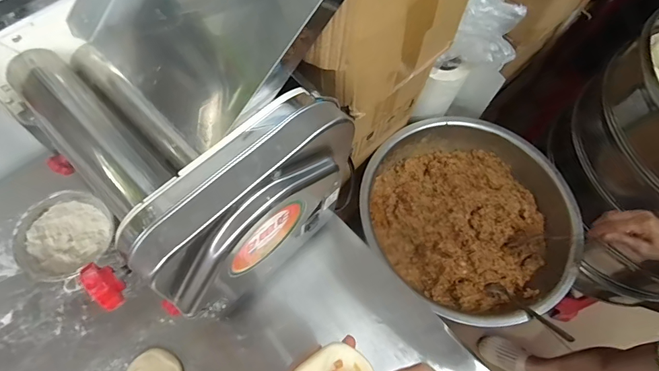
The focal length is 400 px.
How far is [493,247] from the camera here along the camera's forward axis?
2.667ft

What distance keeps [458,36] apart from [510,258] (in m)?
0.445

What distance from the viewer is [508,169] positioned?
3.036 ft

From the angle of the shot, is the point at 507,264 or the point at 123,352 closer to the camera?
the point at 123,352

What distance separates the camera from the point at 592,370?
112.6cm

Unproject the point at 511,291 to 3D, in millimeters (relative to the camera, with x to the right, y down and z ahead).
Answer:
(365, 214, 822)

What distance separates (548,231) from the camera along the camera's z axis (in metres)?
0.919

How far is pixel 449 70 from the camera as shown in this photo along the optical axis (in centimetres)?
81.8

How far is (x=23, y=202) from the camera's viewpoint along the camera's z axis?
0.741 m

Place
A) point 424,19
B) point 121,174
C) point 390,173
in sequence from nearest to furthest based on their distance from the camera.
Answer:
point 121,174 < point 424,19 < point 390,173

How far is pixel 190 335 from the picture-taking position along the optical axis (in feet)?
2.011

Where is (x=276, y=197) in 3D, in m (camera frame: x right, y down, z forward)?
(-0.048, 0.011, 0.363)

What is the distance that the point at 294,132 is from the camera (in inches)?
14.71

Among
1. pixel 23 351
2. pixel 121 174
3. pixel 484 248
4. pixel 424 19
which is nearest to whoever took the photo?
pixel 121 174

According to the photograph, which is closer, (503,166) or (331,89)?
(331,89)

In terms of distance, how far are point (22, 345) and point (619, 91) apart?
111.0 centimetres

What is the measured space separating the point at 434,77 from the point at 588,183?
39.4 cm

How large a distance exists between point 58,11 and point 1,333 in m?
0.501

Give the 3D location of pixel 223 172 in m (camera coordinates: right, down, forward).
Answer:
(-0.091, -0.011, 0.341)

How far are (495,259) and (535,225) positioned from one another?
135 millimetres

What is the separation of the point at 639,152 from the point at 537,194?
0.208 m

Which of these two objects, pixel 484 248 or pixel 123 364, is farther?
pixel 484 248

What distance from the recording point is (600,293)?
3.296 ft
